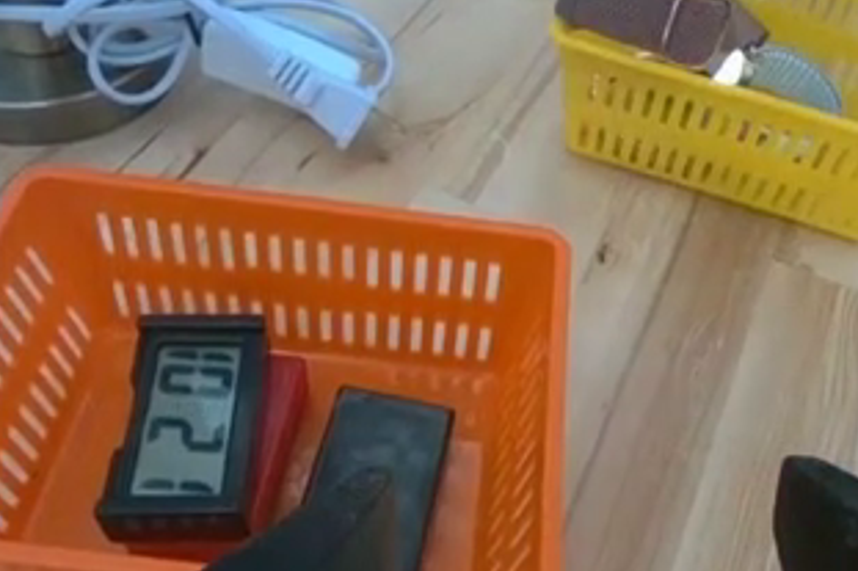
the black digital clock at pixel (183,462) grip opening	32 millimeters.
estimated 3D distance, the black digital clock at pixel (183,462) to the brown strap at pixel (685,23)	215 millimeters.
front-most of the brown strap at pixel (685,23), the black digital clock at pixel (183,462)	The black digital clock.
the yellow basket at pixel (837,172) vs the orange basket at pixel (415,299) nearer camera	The orange basket.
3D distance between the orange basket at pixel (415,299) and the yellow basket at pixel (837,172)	161 millimeters.
